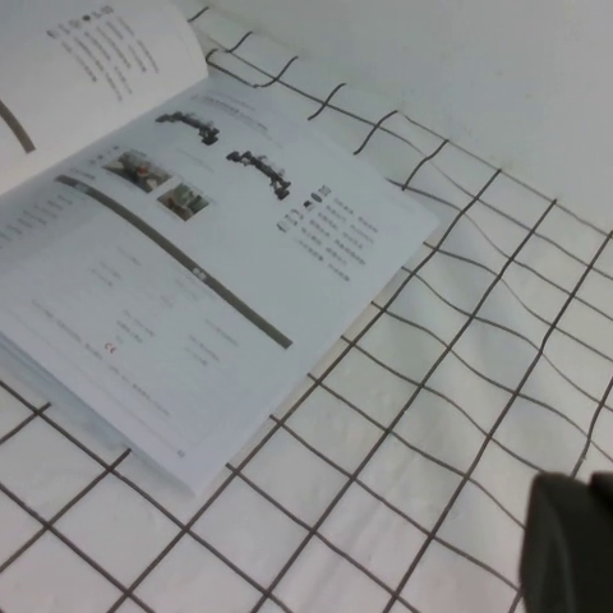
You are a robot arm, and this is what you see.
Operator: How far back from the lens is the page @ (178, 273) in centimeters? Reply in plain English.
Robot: 44.8 centimetres or so.
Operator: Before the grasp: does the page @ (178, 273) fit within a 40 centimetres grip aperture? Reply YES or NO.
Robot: YES.
